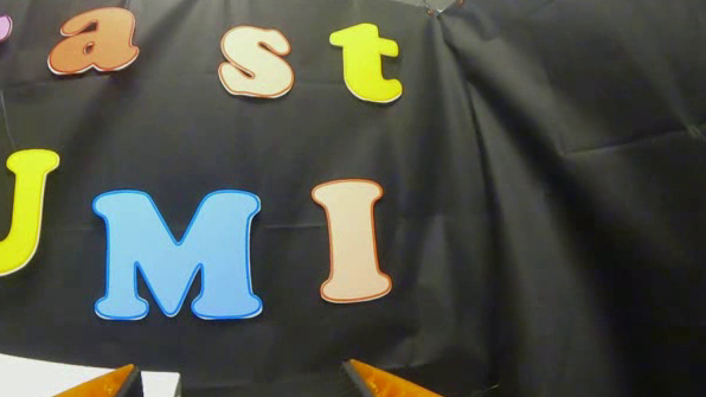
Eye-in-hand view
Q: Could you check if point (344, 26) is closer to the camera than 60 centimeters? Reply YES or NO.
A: NO
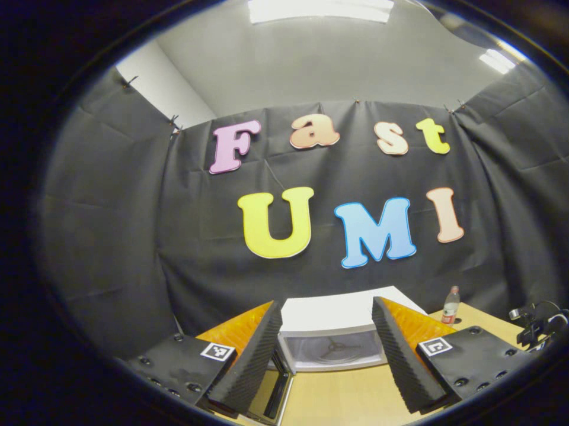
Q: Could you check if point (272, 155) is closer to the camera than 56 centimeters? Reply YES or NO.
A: NO
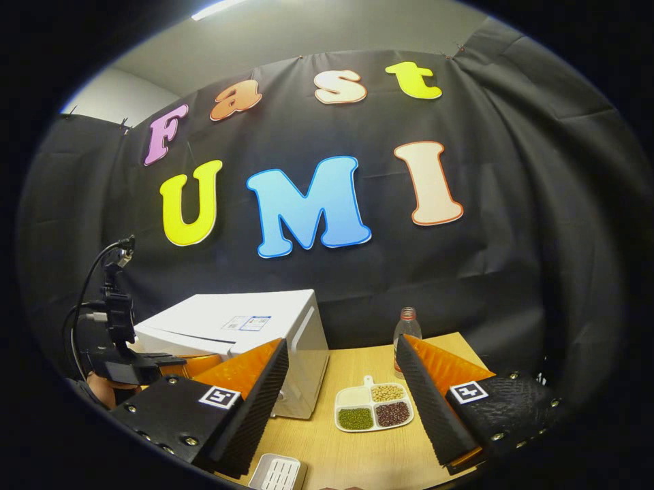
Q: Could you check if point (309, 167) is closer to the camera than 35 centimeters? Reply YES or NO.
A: NO
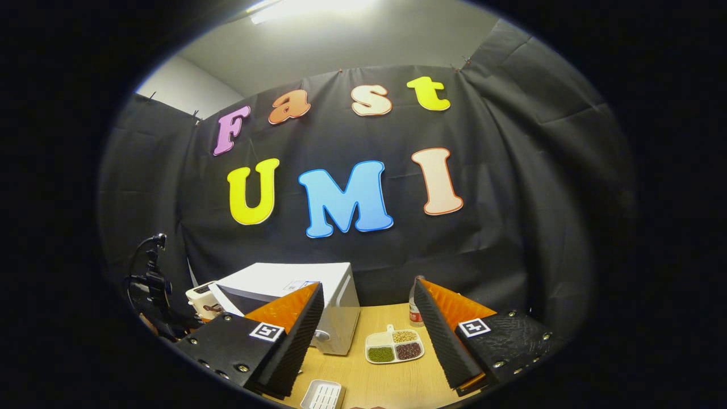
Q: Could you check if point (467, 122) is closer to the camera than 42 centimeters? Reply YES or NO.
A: NO
